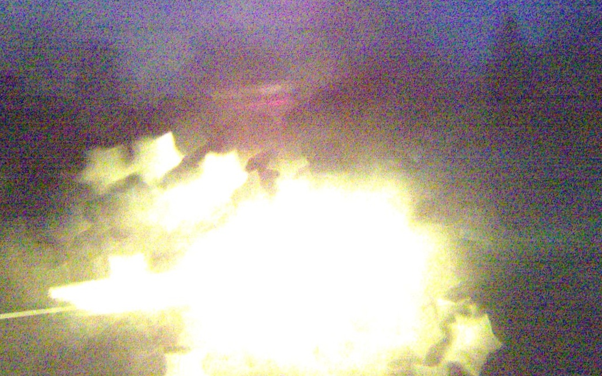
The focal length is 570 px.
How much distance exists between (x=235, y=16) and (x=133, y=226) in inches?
284

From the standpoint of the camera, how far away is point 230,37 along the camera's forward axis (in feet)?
46.3

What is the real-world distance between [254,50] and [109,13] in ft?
12.2

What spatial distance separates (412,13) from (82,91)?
854cm

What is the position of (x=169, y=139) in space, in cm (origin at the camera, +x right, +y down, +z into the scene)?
(-287, -100, 1224)

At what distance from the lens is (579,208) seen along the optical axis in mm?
5151

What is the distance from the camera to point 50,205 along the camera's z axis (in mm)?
9156

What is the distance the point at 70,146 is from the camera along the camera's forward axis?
11109 mm

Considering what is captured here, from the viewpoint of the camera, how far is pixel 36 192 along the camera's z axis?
9.36 m

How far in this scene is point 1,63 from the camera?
36.4 feet

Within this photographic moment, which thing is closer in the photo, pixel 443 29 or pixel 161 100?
pixel 161 100

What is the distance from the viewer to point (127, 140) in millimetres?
11920

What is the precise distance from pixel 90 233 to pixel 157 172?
2.66 metres

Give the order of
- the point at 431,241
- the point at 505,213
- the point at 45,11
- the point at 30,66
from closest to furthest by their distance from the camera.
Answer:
1. the point at 431,241
2. the point at 505,213
3. the point at 30,66
4. the point at 45,11

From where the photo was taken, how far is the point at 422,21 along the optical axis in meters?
15.7

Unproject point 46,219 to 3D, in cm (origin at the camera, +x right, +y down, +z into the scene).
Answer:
(-392, 46, 869)

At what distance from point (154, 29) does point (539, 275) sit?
12.8m

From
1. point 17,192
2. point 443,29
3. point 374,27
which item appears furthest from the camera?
point 443,29

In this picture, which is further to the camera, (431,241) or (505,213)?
(505,213)

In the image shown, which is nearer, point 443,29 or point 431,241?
point 431,241

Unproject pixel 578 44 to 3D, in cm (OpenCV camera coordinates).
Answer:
(1401, -703, 2923)

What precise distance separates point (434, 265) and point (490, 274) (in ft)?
2.16

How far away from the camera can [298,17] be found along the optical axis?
18137 millimetres
